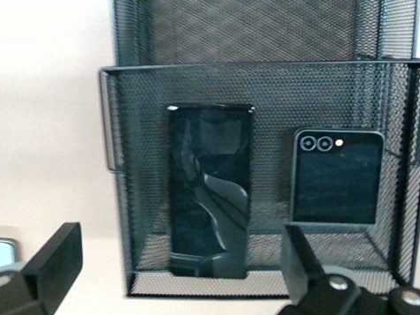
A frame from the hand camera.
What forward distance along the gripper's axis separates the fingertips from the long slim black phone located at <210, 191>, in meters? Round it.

About 0.12 m, forward only.

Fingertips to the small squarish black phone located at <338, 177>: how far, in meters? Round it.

It measures 0.17 m.

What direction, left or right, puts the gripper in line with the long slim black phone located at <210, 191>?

Hmm, right.

